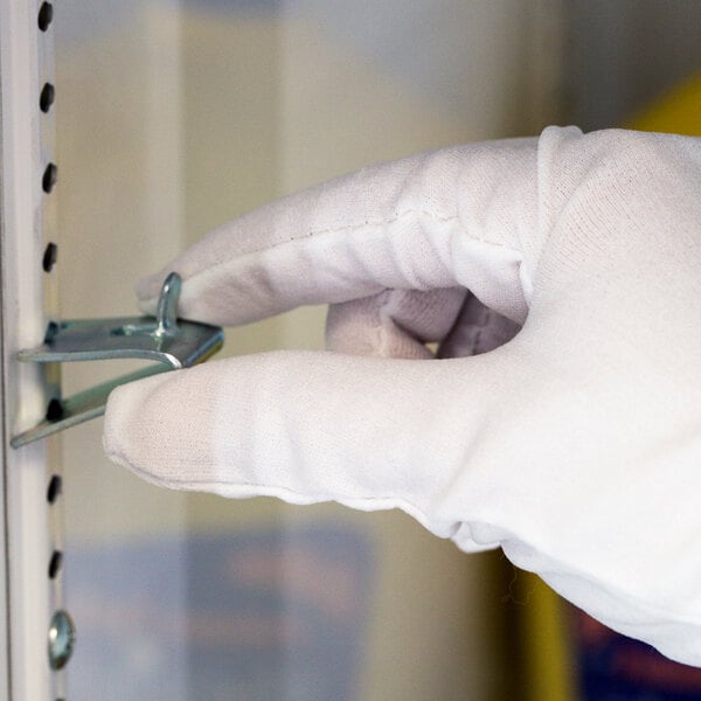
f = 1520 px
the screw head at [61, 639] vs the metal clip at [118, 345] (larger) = metal clip
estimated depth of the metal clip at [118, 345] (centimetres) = 24.9
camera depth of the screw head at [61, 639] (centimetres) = 26.5
